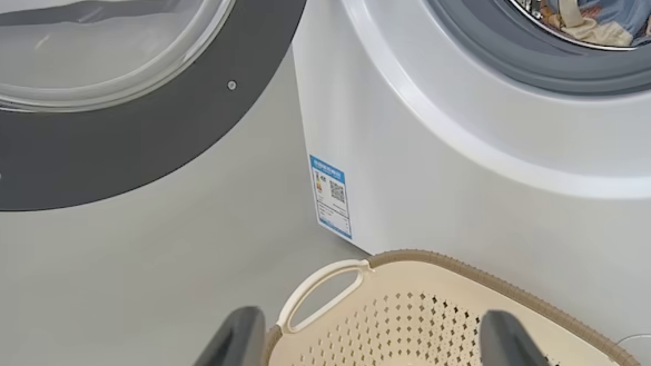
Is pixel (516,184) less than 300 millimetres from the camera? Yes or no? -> No.
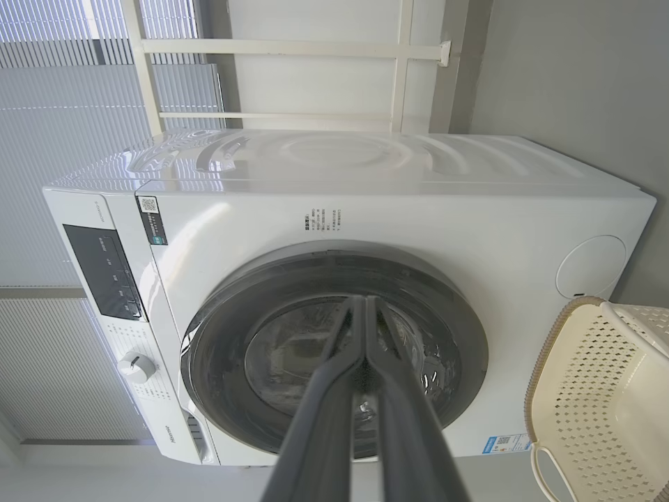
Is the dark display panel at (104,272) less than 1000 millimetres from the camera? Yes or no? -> Yes.
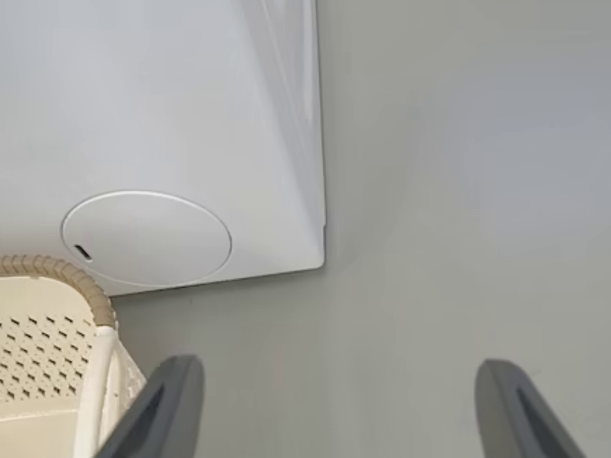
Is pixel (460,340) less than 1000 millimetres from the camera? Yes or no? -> Yes.
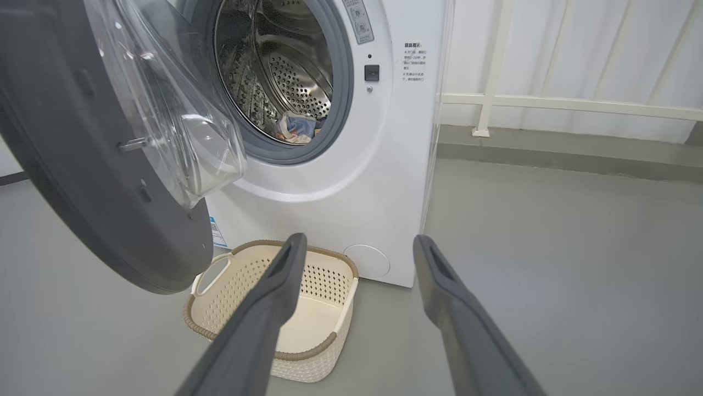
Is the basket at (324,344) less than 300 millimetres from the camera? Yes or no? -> No.
